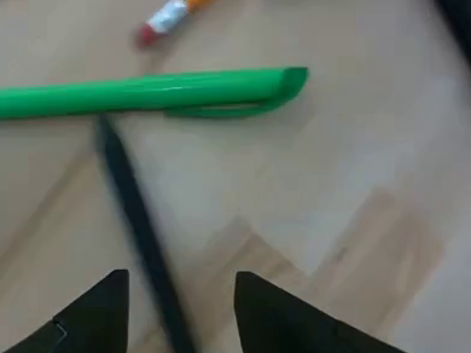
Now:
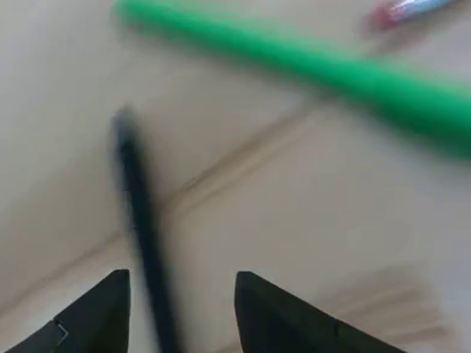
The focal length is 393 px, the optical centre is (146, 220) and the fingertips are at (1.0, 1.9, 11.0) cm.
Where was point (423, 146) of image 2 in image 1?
[210, 123]
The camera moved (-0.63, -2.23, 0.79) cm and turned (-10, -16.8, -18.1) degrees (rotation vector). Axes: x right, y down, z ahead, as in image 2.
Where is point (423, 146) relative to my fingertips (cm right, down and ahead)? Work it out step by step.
Match in image 1: (210, 123)
Lens distortion: small
Without the rotation = (210, 123) rotated by (10, 16.8, 18.1) degrees = (390, 81)
Disparity in y = 81 − 146 = -65 px
Pixels from centre = 81 − 220 = -139 px
Depth = (focal length × move down − pixels from centre × move ahead) / disparity = (393 × (-2.23) − (-139) × 0.79) / (-65) = (-876.39 − (-109.81)) / (-65) = -766.58 / (-65) = 11.8 cm
Right of the camera = (x − centre x) × depth / focal length = (423 − 146) × 11.8 / 393 = 8.3 cm
Down from the camera = (y − centre y) × depth / focal length = (146 − 220) × 11.8 / 393 = -2.2 cm
Offset = (right, down, depth) − fingertips = (8.3, -2.2, 11.8) − (1.0, 1.9, 11.0) = (7.3, -4.1, 0.8) cm
Between the fingers? no
